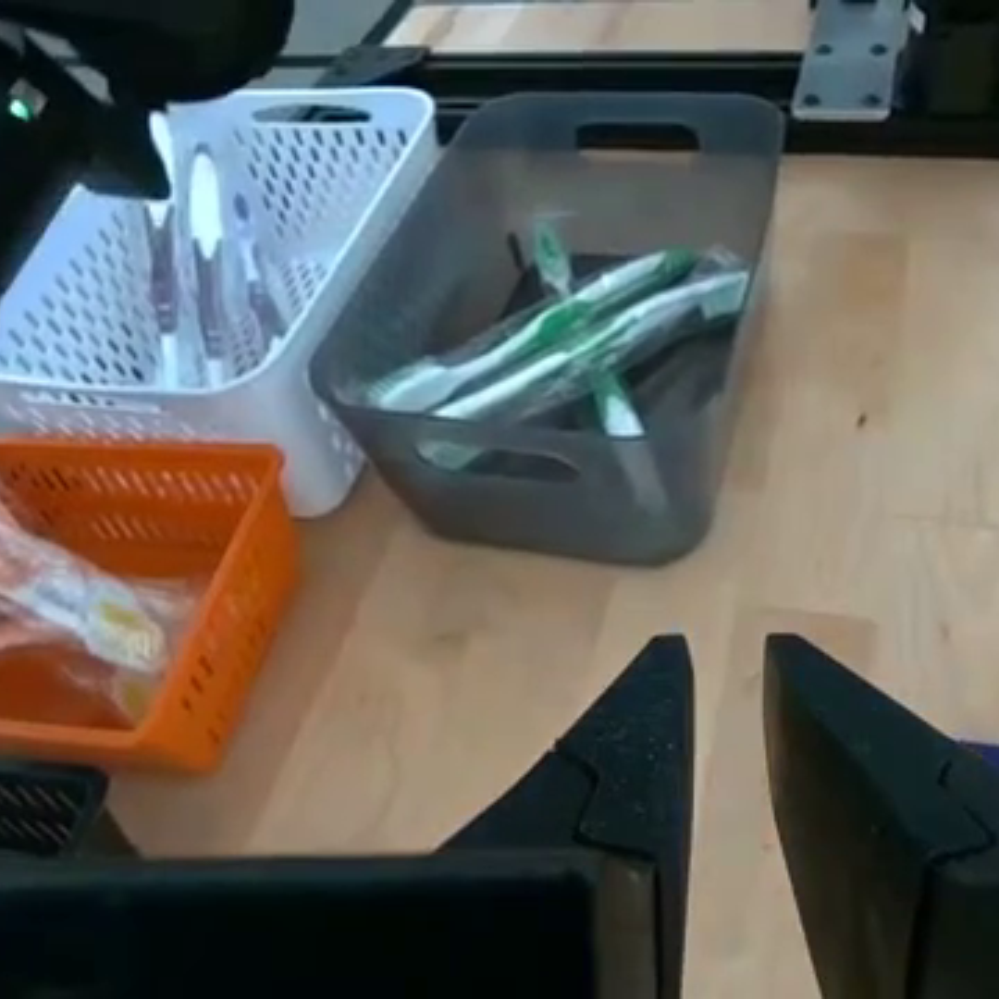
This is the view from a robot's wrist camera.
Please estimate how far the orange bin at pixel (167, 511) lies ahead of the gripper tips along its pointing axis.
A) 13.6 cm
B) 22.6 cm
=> B) 22.6 cm
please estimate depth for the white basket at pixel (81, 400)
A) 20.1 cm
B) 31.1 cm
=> B) 31.1 cm
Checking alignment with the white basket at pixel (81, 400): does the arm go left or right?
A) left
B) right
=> A) left
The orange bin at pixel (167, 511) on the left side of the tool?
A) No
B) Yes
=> B) Yes
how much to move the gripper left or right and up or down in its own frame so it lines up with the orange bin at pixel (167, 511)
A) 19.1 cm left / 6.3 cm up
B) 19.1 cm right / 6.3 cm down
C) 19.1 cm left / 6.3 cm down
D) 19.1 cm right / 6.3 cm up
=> C) 19.1 cm left / 6.3 cm down
